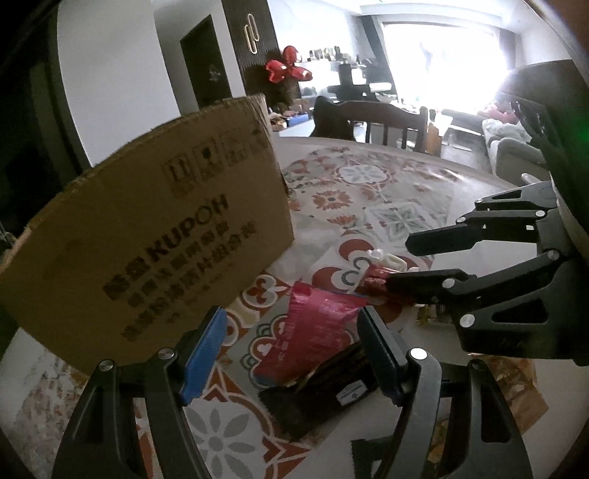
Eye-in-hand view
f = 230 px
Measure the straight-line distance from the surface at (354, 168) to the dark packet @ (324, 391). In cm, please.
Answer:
around 33.5 cm
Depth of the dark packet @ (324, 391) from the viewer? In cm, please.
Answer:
around 11.3 cm
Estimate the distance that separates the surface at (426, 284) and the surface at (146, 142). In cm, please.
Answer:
around 17.3 cm
